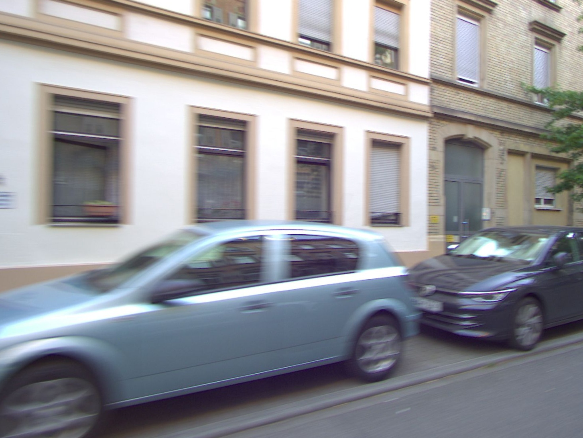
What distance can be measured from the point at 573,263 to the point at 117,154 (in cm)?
790

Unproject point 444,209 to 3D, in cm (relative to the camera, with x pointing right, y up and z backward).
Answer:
(447, 27, -1128)

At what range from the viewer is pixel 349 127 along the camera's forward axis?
30.7 ft

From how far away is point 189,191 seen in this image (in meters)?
7.72

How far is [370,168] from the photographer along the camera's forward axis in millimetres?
9890

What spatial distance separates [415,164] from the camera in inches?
408

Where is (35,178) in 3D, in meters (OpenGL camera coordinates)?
(-4.09, 0.62, -6.60)

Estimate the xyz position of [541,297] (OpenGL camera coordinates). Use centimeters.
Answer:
(313, -95, -477)

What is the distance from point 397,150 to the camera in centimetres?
1027

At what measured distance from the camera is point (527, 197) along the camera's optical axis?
500 inches

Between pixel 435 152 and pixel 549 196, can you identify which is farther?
pixel 549 196

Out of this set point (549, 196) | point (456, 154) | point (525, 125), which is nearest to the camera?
point (456, 154)

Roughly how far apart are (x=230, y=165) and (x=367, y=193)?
3402mm

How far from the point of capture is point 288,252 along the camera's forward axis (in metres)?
3.44

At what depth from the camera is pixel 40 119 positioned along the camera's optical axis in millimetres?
6661

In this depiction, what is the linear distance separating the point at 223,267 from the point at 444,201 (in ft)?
28.5

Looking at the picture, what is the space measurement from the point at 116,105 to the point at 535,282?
23.5 feet

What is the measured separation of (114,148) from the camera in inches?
309

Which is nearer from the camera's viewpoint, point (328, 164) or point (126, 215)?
point (126, 215)

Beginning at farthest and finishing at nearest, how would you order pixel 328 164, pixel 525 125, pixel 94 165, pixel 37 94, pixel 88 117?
pixel 525 125
pixel 328 164
pixel 94 165
pixel 88 117
pixel 37 94

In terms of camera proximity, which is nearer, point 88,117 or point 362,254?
point 362,254

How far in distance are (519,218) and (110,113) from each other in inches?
482

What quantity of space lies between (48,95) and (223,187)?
11.4 feet
